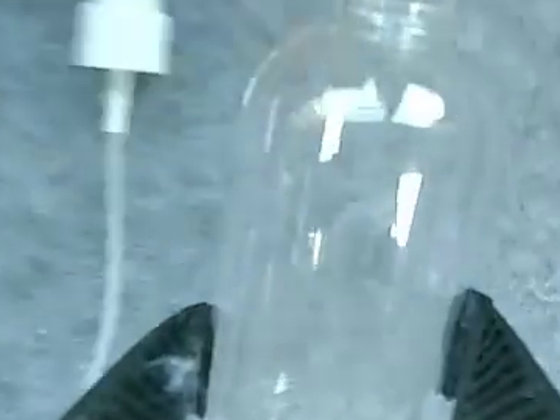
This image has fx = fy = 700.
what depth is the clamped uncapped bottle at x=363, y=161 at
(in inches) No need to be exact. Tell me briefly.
Looks like 7 inches.

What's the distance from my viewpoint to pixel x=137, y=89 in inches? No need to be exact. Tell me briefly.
Approximately 8 inches.

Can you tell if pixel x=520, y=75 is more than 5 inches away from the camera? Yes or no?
Yes

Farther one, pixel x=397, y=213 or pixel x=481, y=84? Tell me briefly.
pixel x=481, y=84

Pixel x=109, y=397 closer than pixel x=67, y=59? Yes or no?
Yes

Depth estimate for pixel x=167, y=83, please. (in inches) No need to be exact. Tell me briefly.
The depth is 8 inches.

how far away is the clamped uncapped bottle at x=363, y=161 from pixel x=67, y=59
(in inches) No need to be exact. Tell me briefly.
It's about 4 inches.

